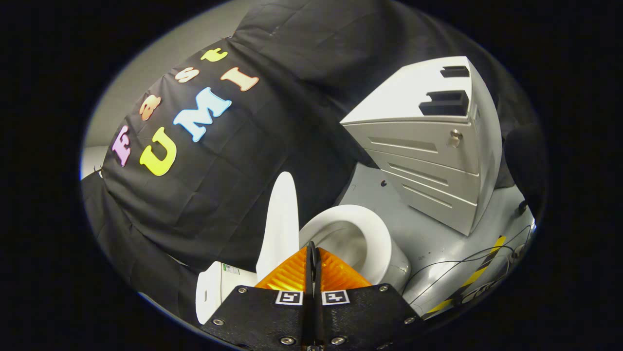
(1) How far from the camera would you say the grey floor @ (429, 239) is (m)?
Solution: The depth is 0.476 metres.
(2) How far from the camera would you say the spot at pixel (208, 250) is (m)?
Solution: The depth is 0.851 metres.
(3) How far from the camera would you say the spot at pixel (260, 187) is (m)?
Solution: The depth is 1.016 metres.
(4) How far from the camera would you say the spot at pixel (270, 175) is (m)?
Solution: The depth is 1.039 metres.
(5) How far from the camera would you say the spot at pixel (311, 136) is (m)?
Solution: The depth is 1.157 metres.
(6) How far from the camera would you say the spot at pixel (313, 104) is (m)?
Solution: The depth is 1.053 metres.
